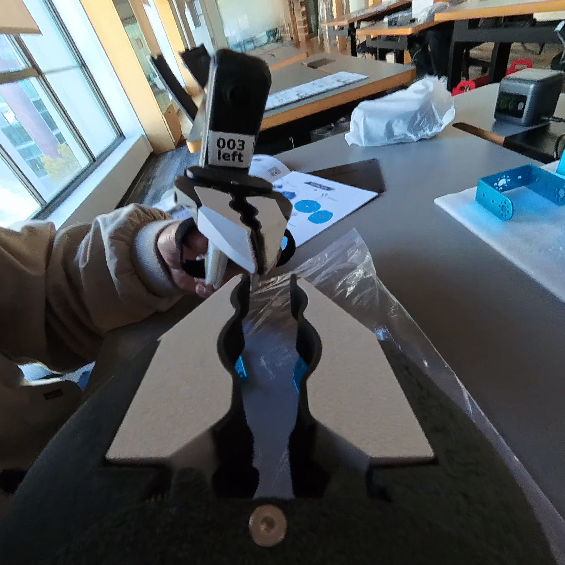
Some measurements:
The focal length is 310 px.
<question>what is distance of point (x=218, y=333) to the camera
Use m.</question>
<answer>0.095 metres</answer>
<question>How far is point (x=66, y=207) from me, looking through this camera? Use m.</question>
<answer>2.612 metres</answer>
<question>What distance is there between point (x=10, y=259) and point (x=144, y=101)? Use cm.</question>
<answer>483.1 centimetres</answer>
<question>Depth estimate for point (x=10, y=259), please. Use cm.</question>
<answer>33.8 centimetres</answer>
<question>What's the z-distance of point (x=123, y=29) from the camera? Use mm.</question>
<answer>3851 millimetres</answer>
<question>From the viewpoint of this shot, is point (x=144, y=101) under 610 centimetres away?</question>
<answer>Yes</answer>
